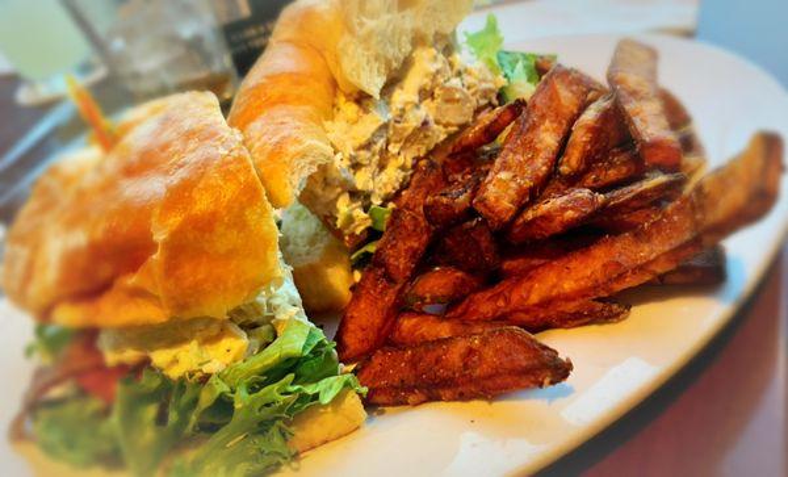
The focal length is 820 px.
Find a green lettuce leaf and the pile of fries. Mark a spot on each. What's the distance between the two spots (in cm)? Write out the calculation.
Green lettuce leaf: pixel (504, 61), depth ≈ 36.8 cm
Pile of fries: pixel (543, 233), depth ≈ 26.2 cm
Difference across the image ≈ 7.8 cm
Depth difference = 36.8 - 26.2 = 10.6 cm
Straight-line distance = √(difference across the image² + depth difference²) = √(7.8² + 10.6²) = 13.2 cm
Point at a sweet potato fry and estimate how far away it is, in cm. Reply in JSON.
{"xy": [646, 241], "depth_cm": 24.1}
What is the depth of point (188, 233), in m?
0.242
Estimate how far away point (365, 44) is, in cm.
32.7
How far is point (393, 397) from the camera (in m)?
0.269
